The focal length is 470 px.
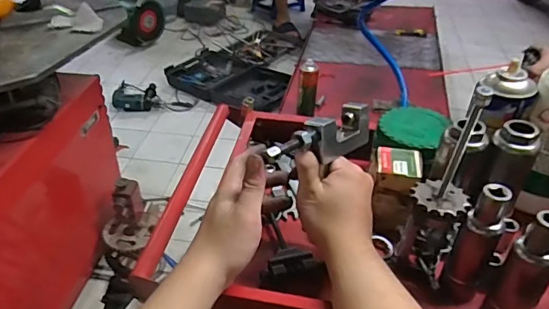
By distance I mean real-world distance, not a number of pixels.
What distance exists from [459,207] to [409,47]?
2.152 meters

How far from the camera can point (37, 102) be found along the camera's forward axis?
1017 millimetres

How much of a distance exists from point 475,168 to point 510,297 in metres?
0.157

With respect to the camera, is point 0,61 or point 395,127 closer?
point 395,127

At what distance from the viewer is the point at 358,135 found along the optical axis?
0.539 m

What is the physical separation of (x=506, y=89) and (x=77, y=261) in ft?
4.480

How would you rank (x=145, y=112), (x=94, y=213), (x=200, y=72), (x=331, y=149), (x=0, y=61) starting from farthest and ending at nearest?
(x=200, y=72)
(x=145, y=112)
(x=94, y=213)
(x=0, y=61)
(x=331, y=149)

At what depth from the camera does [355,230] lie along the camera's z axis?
1.526 feet

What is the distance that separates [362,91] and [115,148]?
3.946 ft

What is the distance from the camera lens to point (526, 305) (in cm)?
48.1

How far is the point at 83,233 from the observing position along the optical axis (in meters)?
1.488

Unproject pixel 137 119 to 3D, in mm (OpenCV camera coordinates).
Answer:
(-663, -170, 2242)

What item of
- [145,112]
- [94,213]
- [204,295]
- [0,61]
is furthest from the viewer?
[145,112]

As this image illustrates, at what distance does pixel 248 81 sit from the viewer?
2.502 meters

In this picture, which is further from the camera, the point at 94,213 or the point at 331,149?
the point at 94,213

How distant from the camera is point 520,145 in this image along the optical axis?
55.0 centimetres

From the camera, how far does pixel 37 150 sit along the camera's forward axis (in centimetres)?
107.6

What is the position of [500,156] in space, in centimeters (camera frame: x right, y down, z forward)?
(25.4, 0.4, 56.8)

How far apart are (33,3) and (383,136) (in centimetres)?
95.3

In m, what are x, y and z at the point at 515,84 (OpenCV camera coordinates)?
(0.282, -0.081, 0.601)

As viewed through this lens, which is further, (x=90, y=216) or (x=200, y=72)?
(x=200, y=72)

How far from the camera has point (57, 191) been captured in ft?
4.724

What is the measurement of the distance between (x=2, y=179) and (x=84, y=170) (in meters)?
0.476
